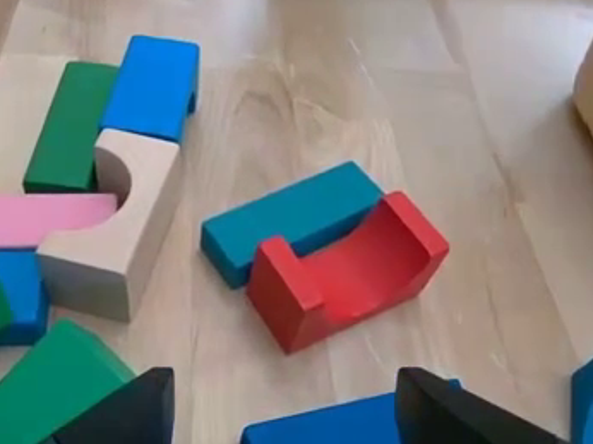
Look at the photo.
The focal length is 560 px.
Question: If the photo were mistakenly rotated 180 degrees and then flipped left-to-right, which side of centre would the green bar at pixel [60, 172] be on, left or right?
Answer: left

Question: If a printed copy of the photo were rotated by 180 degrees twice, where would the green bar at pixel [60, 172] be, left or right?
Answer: left

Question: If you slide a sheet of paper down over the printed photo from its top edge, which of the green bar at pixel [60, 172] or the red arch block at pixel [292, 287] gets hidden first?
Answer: the green bar

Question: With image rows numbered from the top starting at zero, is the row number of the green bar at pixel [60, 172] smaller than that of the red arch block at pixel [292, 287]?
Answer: yes

